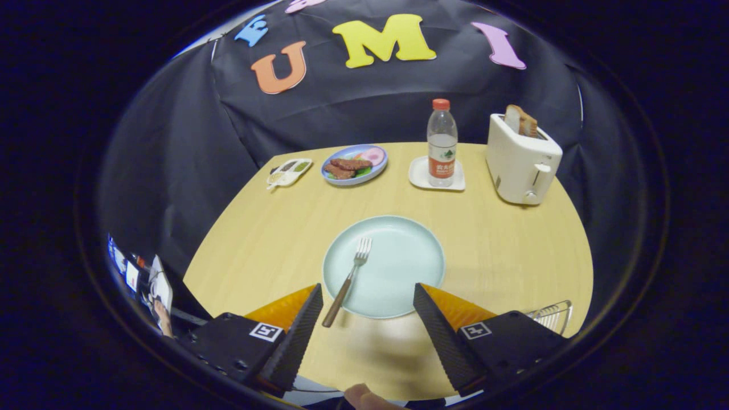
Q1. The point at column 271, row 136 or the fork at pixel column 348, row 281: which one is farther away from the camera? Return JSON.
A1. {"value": "point at column 271, row 136"}

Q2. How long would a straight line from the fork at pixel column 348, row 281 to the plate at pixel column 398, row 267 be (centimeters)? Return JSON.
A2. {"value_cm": 8.9}

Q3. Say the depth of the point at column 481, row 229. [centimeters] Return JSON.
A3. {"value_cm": 31.5}

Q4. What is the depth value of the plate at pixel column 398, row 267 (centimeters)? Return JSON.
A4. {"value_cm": 29.8}

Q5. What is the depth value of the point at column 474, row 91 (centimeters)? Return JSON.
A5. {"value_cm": 44.9}

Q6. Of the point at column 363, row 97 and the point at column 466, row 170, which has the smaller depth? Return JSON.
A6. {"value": "point at column 466, row 170"}

